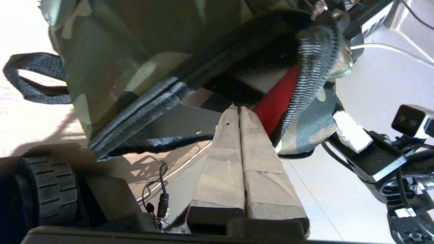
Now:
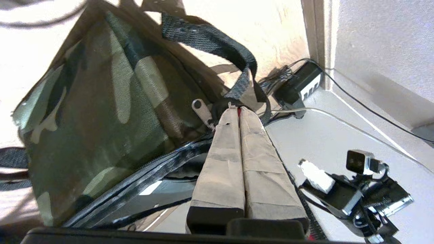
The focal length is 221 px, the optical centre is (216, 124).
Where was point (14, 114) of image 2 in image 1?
[42, 4]
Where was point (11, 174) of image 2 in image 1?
[50, 87]
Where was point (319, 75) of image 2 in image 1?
[391, 4]
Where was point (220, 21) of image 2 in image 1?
out of view
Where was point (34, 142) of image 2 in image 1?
[66, 37]
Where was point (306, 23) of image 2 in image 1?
out of view
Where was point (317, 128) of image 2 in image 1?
[370, 75]
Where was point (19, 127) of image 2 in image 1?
[49, 24]
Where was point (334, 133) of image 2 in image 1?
[391, 82]
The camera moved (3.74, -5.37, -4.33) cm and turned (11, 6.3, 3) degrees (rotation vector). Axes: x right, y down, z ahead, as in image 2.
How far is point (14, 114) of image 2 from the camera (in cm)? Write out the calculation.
In image 1: (42, 4)
Lens distortion: small
Without the rotation = (42, 4) rotated by (-11, -6.3, -3) degrees = (10, 55)
Disparity in y = 55 - 114 = -59 px
Pixels from centre = 55 - 124 = -69 px
Depth = (focal length · move down - pixels from centre · move ahead) / disparity = (221 · (-5.37) - (-69) · (-4.33)) / (-59) = (-1186.77 - 298.77) / (-59) = -1485.54 / (-59) = 25.2 cm
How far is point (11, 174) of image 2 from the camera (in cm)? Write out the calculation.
In image 1: (50, 87)
Lens distortion: small
Without the rotation = (50, 87) rotated by (-11, -6.3, -3) degrees = (10, 138)
Disparity in y = 138 - 174 = -36 px
Pixels from centre = 138 - 124 = 14 px
Depth = (focal length · move down - pixels from centre · move ahead) / disparity = (221 · (-5.37) - 14 · (-4.33)) / (-36) = (-1186.77 - (-60.62)) / (-36) = -1126.15 / (-36) = 31.3 cm
